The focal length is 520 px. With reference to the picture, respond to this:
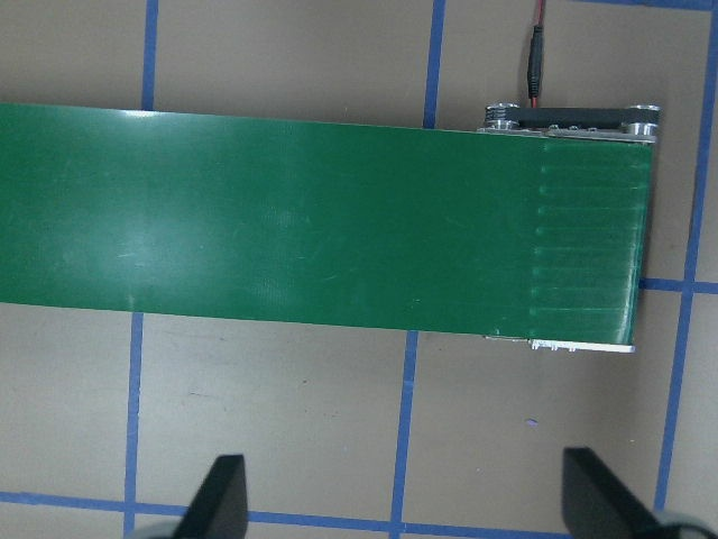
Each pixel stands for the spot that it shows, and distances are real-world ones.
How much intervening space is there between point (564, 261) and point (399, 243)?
0.408ft

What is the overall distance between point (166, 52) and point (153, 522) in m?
0.42

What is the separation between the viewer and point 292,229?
1.270 ft

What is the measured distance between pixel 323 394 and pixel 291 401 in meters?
0.03

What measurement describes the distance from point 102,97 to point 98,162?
0.313 feet

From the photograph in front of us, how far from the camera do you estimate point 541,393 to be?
46.6 centimetres

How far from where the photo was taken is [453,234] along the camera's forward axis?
387 mm

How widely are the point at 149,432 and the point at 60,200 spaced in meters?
0.22

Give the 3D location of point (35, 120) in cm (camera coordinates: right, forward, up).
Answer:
(-24.1, 37.9, 10.9)

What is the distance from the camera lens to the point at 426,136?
380mm

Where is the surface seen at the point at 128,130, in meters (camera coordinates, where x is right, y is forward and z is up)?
(-0.172, 0.380, 0.101)

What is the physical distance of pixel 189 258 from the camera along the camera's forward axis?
0.39 meters

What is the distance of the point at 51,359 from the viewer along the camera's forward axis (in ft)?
1.52

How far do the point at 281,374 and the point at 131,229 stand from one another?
0.580 ft

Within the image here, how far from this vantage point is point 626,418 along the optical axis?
18.44 inches

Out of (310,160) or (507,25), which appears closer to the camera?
(310,160)

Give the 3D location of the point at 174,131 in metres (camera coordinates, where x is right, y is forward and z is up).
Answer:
(-0.139, 0.380, 0.100)

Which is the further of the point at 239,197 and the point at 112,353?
the point at 112,353

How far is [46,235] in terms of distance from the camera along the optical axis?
0.39 meters

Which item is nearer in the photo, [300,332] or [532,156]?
[532,156]

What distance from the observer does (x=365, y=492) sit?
0.47 m
